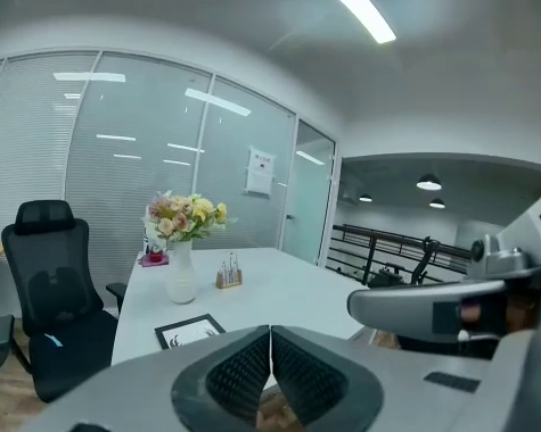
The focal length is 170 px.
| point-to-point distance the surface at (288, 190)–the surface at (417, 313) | 2.1m. |
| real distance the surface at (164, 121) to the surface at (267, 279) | 1.6m. |
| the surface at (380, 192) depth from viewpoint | 3.9m. |
